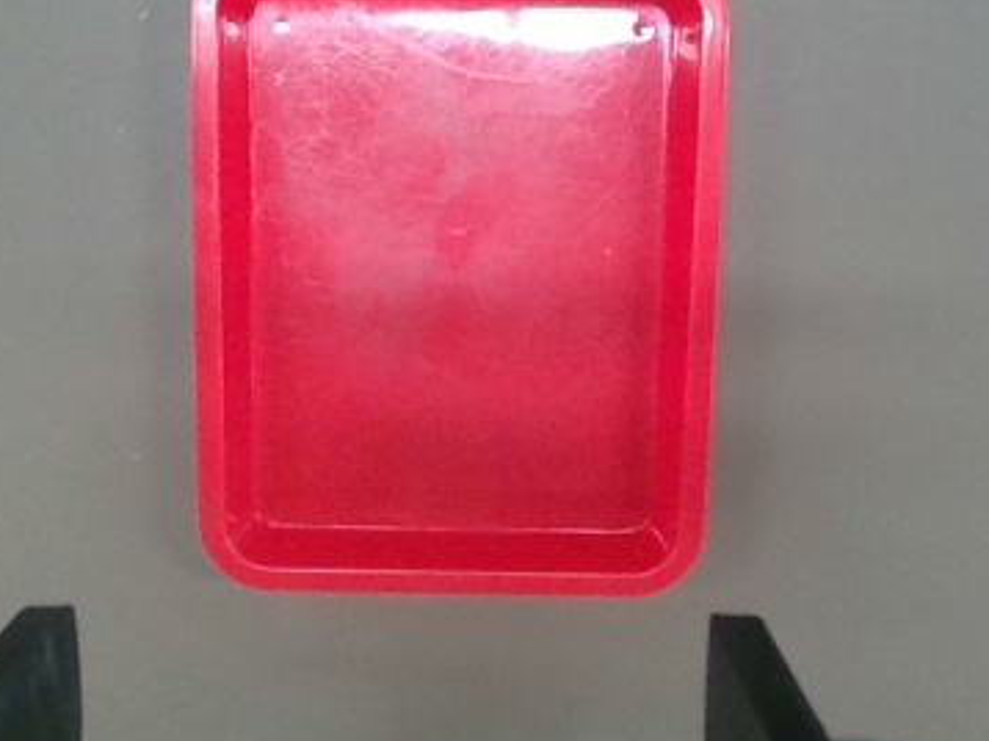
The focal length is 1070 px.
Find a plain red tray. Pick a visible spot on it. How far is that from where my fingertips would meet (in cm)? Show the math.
Where the fingertips would meet: pixel (403, 637), depth ≈ 16.4 cm
Plain red tray: pixel (457, 147), depth ≈ 55.7 cm
Forward = object depth - fingertip depth = 55.7 - 16.4 = 39.3 cm
Right of the fingertips ≈ 0.2 cm
Down from the fingertips ≈ -11.2 cm
Distance = √(forward² + right² + down²) = √(39.3² + 0.2² + (-11.2)²) = 40.9 cm
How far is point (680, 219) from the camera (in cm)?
54.8
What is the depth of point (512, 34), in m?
0.55
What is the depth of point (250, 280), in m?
0.57
